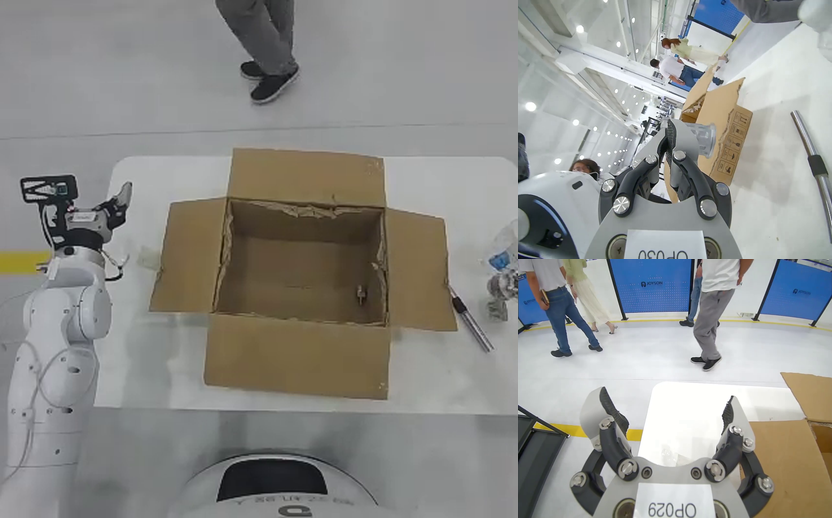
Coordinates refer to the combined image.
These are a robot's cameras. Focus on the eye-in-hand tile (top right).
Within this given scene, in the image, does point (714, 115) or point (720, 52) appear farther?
point (720, 52)

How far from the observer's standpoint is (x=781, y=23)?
118.0cm

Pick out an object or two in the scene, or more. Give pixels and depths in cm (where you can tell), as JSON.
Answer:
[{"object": "metal rod", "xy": [810, 152]}, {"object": "clear flanged cylinder", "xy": [703, 140]}, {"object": "box", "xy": [721, 117], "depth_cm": 24.7}]

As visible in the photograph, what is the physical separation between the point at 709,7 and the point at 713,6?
81mm

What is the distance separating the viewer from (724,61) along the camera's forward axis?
2.721 m

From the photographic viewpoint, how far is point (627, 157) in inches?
260.45

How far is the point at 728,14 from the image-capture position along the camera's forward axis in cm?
219.0

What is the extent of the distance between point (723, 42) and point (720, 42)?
67mm

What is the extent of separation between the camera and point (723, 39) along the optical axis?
271.2 cm

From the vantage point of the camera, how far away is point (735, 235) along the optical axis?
0.268 metres

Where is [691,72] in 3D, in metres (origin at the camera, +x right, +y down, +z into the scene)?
(0.466, -1.110, 2.428)

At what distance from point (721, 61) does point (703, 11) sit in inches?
45.54

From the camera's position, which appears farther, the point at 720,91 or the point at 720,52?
the point at 720,52

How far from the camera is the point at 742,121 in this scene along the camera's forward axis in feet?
1.194

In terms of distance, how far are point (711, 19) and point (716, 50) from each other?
807mm

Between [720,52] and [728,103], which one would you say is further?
[720,52]

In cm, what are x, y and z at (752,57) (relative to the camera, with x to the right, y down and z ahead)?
(120.7, -99.6, 160.9)

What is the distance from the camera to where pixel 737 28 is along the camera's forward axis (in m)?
2.360
